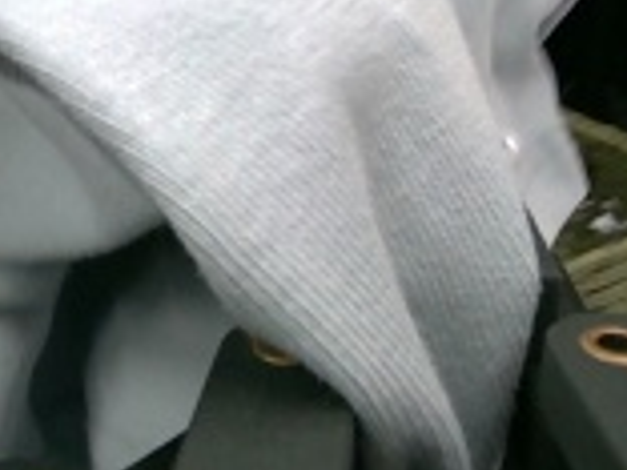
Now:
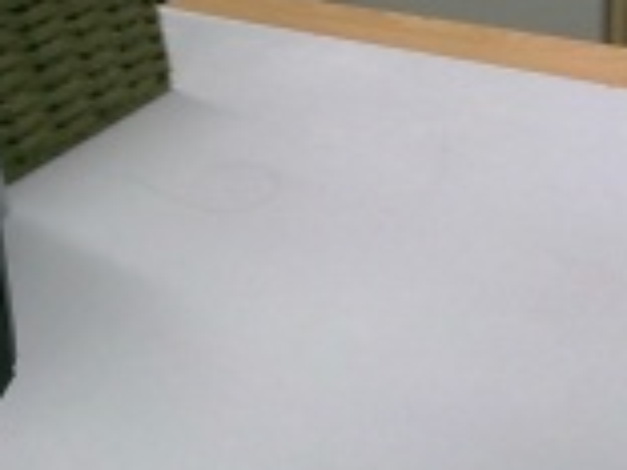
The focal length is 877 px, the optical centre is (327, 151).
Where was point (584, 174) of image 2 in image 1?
out of view
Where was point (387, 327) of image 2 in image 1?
out of view
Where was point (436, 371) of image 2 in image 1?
out of view
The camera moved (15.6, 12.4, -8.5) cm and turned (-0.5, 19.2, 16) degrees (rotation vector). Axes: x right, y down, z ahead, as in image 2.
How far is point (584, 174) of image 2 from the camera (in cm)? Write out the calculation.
Match in image 1: out of view, so can't triangulate
Estimated depth ≈ 40.1 cm
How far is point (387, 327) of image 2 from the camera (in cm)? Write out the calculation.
Match in image 1: out of view, so can't triangulate
Estimated depth ≈ 32.6 cm
